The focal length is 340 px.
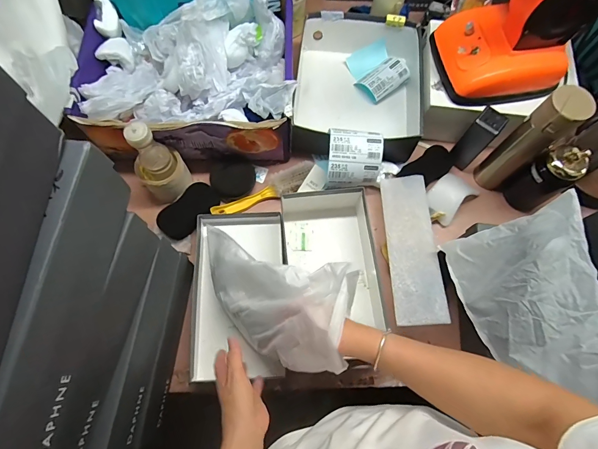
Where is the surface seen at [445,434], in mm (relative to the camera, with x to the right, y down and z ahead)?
(135, 194, 306)

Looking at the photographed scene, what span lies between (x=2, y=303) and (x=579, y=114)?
716mm

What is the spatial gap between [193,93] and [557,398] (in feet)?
2.197

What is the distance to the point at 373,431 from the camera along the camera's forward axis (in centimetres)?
36.6

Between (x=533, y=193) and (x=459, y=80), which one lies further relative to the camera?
(x=533, y=193)

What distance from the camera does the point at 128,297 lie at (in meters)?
0.414

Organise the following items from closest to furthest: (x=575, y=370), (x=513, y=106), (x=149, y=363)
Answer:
(x=575, y=370)
(x=149, y=363)
(x=513, y=106)

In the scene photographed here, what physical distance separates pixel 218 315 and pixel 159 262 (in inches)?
8.08

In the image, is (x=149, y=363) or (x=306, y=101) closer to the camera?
(x=149, y=363)

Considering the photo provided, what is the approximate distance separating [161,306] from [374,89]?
0.622 metres

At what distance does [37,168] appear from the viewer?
28.5 centimetres

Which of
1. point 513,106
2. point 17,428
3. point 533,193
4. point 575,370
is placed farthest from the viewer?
point 533,193

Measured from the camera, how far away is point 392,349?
40.3 centimetres

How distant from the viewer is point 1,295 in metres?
0.248

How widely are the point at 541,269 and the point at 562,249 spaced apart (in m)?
0.044

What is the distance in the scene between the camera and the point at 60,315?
29.4 cm

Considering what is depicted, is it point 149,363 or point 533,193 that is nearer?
point 149,363

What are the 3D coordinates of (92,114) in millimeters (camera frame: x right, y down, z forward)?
(-373, -198, 612)

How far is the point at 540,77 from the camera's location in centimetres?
63.8

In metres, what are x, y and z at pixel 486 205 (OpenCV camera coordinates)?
(0.391, -0.039, 0.707)

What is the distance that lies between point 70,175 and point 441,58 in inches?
26.13

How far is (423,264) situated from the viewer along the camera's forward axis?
1.983ft

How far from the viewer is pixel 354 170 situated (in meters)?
0.656
